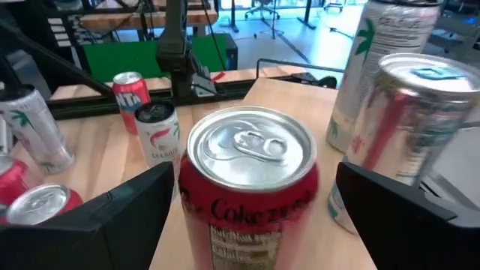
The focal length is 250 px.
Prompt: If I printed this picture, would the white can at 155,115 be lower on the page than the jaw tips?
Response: No

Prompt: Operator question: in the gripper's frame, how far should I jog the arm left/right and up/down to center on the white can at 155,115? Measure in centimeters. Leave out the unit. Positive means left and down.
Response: 12.2, 3.7

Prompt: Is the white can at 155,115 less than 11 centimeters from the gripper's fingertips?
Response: No

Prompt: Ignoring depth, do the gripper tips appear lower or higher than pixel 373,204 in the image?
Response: Higher

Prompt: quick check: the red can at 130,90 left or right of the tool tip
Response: left

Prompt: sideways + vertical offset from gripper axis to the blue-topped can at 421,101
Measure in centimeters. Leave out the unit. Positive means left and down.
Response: -8.3, -2.7

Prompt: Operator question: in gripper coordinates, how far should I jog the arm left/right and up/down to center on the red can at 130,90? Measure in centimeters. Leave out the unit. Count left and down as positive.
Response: 22.2, 3.4

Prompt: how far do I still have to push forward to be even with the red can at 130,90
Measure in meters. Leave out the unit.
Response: 0.378

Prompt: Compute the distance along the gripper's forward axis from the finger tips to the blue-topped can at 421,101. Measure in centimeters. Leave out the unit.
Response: 2.6

